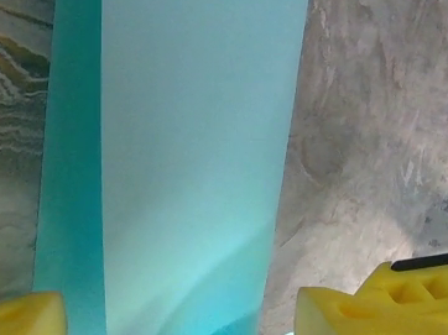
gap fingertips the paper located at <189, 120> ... 46 millimetres
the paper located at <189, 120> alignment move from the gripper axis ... right 3 millimetres; up 23 millimetres
